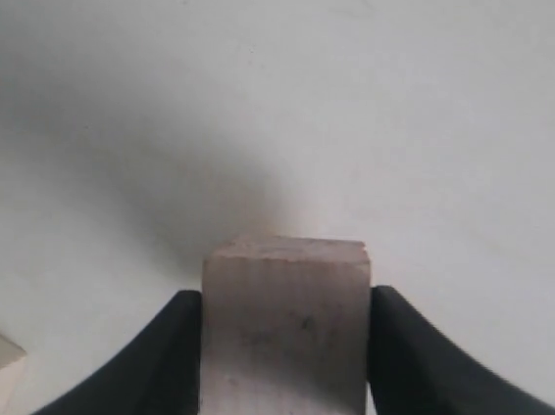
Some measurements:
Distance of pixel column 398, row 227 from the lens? About 16.6 centimetres.
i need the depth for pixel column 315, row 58 About 16.5 centimetres.
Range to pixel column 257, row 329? About 11.1 centimetres.
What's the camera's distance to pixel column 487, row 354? About 16.7 centimetres.
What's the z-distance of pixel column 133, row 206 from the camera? About 17.8 centimetres.
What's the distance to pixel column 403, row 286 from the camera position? About 16.8 centimetres.
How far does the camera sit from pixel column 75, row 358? About 18.7 centimetres.
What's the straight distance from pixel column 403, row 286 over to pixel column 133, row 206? About 10.1 centimetres.
